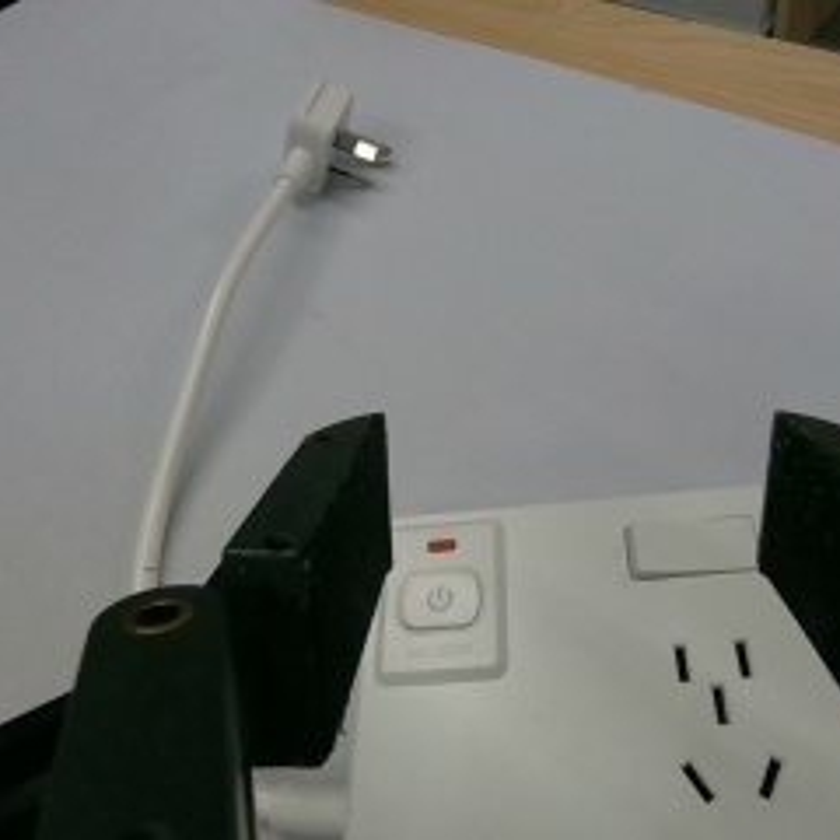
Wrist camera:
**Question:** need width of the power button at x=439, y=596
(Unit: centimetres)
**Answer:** 1.7 centimetres

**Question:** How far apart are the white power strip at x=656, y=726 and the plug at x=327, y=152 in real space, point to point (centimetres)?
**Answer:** 23.9 centimetres

